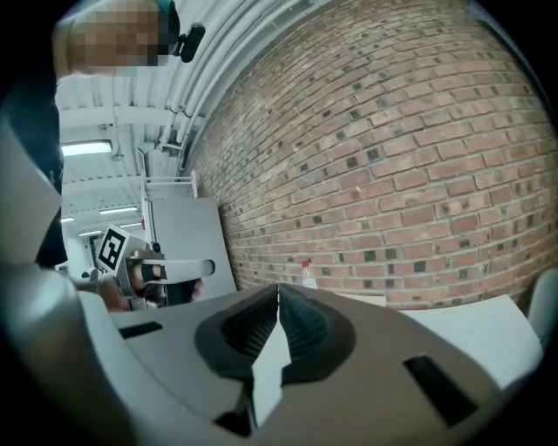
The surface at (395,235) has a depth from the camera of 361 mm.
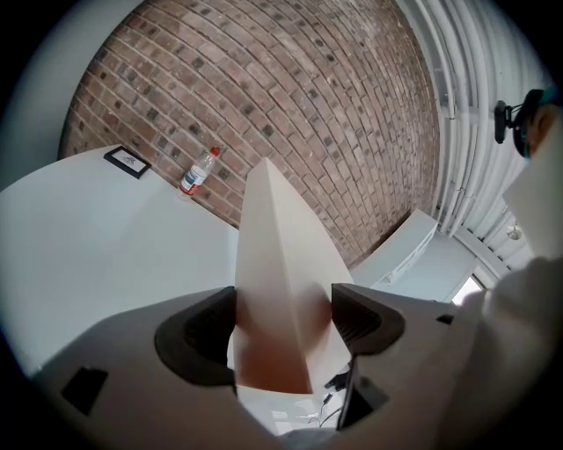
The surface at (243,106) has a depth from the camera of 363 mm.
